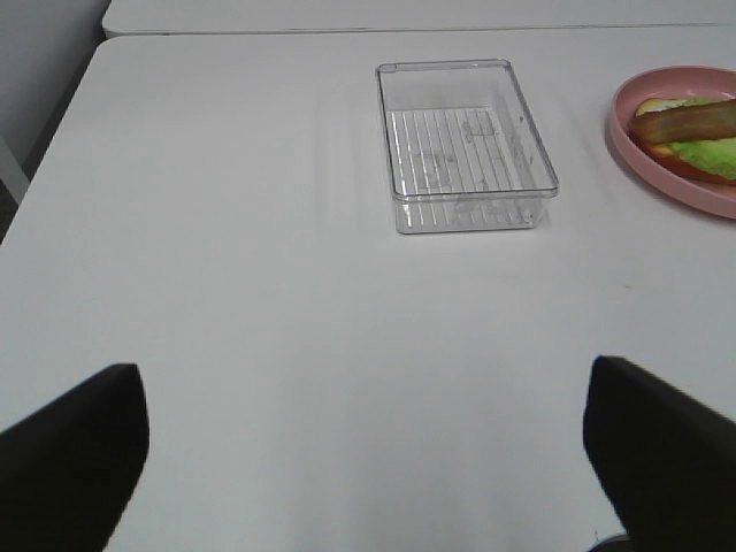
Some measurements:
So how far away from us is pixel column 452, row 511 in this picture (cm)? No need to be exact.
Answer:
around 34 centimeters
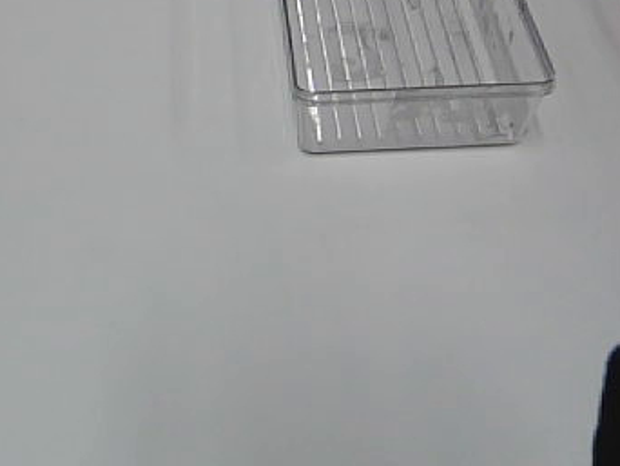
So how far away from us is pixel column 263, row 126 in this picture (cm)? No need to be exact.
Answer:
around 49 centimeters
